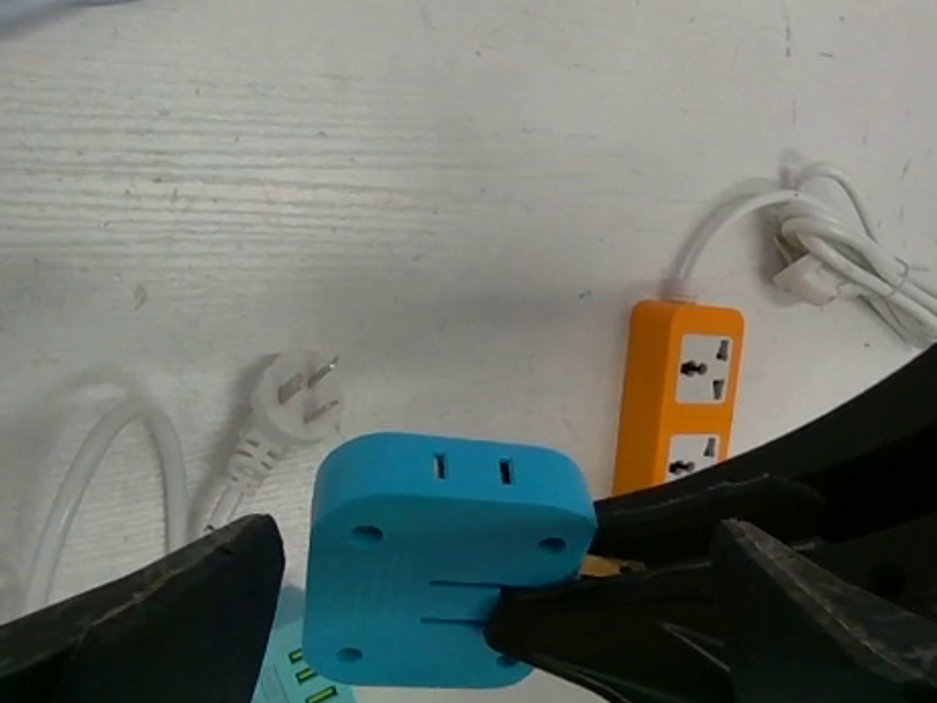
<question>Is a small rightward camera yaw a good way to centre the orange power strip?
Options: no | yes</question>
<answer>yes</answer>
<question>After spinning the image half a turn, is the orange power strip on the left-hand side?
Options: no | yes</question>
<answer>yes</answer>
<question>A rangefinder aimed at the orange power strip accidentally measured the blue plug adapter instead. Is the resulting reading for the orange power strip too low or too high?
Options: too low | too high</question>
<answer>too low</answer>
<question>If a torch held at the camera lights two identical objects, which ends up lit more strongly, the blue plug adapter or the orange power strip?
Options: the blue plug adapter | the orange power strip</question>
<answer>the blue plug adapter</answer>
